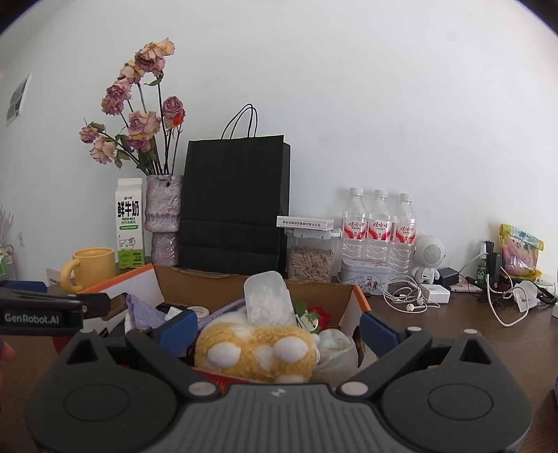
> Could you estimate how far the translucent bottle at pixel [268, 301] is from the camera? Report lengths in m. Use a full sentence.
The translucent bottle at pixel [268, 301] has a depth from the camera of 0.262 m.
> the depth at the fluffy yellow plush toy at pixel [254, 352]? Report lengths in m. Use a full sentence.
The fluffy yellow plush toy at pixel [254, 352] lies at roughly 0.186 m from the camera.
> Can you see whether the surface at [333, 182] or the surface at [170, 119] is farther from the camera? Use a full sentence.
From the camera's viewpoint, the farther of the surface at [333, 182] and the surface at [170, 119] is the surface at [333, 182].
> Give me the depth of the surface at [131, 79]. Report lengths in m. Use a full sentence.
The surface at [131, 79] is at a depth of 0.464 m.
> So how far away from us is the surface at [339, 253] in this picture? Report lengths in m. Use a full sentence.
The surface at [339, 253] has a depth from the camera of 0.599 m.
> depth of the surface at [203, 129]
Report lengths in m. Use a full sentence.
The surface at [203, 129] lies at roughly 0.665 m from the camera.
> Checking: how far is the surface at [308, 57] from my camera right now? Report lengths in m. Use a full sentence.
The camera is separated from the surface at [308, 57] by 0.575 m.
